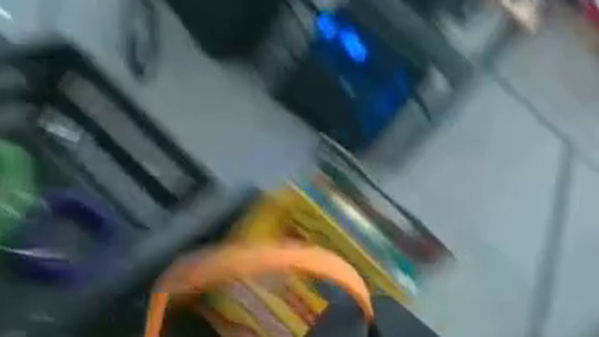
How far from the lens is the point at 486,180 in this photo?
10.378 ft

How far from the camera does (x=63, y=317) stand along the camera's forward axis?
0.201 m

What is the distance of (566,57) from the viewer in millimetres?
4655

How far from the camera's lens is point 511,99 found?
4.417m

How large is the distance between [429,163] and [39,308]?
9.117 feet

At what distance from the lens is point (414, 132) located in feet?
8.766

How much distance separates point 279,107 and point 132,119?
2182mm

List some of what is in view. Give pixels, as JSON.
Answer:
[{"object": "orange rubber band", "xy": [268, 259]}]

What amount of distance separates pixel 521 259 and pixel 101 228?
274.5cm

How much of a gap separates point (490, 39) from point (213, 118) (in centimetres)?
120.7

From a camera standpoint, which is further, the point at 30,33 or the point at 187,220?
the point at 30,33

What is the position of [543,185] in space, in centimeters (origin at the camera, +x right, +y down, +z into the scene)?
(148.4, 10.9, 356.9)

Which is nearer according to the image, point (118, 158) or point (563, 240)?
point (118, 158)

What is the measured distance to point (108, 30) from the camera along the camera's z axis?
2.176 metres

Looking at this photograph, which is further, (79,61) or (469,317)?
(469,317)

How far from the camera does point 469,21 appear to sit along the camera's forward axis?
2.519 m

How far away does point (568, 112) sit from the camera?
4603mm

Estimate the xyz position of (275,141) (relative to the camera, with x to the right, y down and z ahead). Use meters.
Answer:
(-0.090, -0.097, 2.276)
